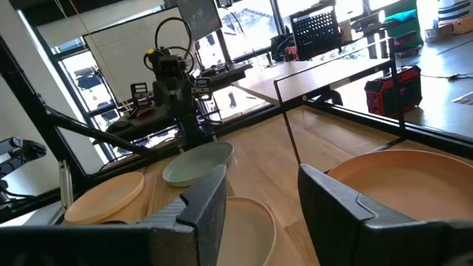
the beige plate at x=417, y=181 alignment move from the gripper's centerline:
Right: 23 centimetres, then down: 12 centimetres
the beige plate at x=417, y=181 along-axis offset from the jaw tips:
19 centimetres
